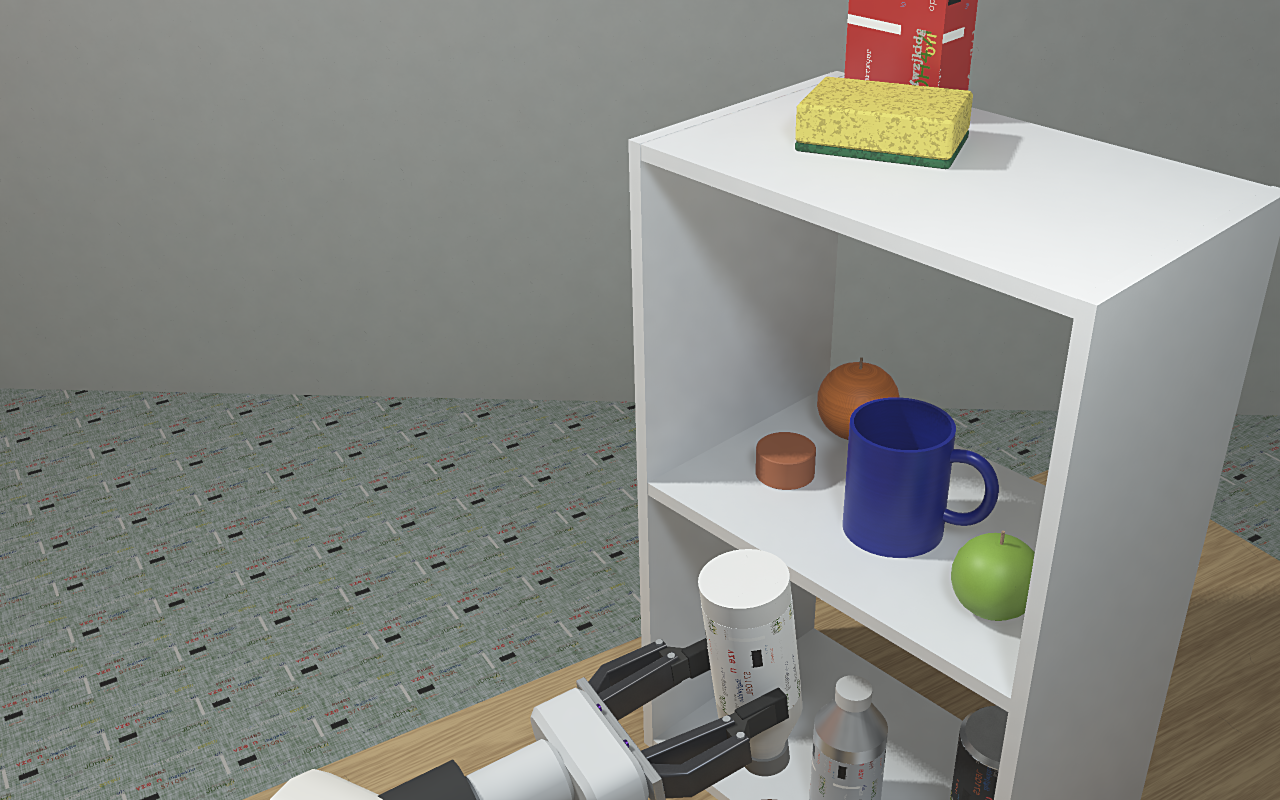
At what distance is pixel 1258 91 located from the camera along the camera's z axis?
2.901 metres

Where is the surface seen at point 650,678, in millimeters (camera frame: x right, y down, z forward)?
(6, 166, 785)

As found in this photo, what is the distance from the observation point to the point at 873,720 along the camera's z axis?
108.6cm

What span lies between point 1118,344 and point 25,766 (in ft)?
7.369

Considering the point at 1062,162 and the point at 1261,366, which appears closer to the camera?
the point at 1062,162

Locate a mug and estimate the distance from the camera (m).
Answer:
(905, 481), 0.950 m

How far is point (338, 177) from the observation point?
124.85 inches

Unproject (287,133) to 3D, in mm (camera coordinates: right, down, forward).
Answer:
(-837, -633, 3123)

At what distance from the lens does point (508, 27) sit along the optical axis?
2954 millimetres

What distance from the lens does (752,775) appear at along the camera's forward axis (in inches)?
46.69

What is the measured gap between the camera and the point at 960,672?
88.2cm

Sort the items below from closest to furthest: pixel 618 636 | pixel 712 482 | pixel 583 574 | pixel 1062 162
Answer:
pixel 1062 162
pixel 712 482
pixel 618 636
pixel 583 574

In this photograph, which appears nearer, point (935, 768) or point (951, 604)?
point (951, 604)

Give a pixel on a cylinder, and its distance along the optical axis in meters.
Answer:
[785,460], 1.055 meters

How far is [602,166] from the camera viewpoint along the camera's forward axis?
310.6cm

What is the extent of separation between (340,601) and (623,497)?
69.1 cm

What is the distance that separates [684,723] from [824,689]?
0.472 ft

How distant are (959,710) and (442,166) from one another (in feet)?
7.214

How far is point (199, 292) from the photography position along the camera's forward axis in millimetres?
3363
